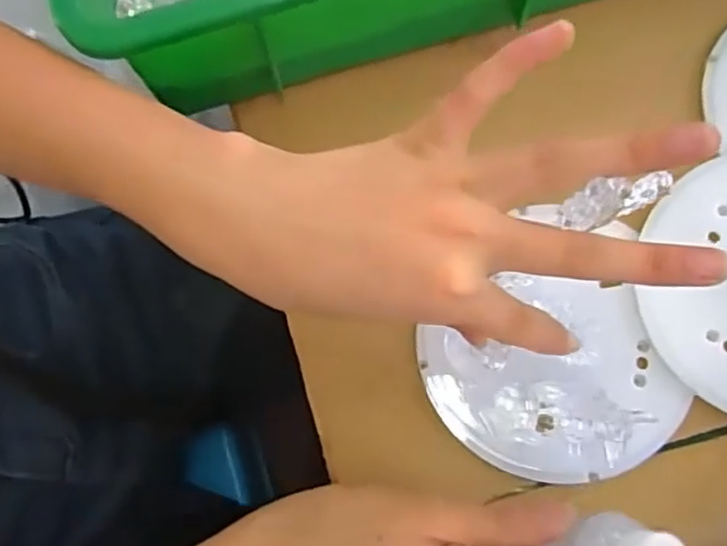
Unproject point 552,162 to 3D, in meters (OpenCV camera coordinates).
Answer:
(0.060, -0.035, 0.214)

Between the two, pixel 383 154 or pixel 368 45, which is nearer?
pixel 383 154

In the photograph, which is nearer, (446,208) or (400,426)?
(446,208)

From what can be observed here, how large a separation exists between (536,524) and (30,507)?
333 millimetres

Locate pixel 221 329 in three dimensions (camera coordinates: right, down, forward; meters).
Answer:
(-0.111, 0.045, 0.517)

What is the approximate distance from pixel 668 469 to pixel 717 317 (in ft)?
0.243

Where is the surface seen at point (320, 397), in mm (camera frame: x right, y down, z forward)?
(-21, 60, 319)

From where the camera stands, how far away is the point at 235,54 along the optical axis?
0.313 m

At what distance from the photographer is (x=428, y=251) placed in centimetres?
21.3

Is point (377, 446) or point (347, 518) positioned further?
point (377, 446)

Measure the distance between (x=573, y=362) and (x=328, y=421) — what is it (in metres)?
0.118

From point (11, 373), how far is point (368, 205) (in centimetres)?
29.0

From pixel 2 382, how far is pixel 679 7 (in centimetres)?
44.1

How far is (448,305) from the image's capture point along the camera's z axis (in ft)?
0.714

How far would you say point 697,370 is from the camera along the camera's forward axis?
0.308m

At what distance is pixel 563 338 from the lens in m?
0.262

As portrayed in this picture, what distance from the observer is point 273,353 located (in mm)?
526

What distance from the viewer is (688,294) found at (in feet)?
1.030

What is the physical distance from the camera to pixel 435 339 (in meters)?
0.318

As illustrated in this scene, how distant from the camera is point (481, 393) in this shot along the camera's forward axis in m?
0.311

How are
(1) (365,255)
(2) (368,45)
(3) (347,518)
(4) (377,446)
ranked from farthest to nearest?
(2) (368,45) → (4) (377,446) → (3) (347,518) → (1) (365,255)

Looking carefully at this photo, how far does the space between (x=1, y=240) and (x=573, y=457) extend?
39.7cm

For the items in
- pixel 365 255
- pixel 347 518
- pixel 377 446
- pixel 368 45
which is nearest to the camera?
pixel 365 255
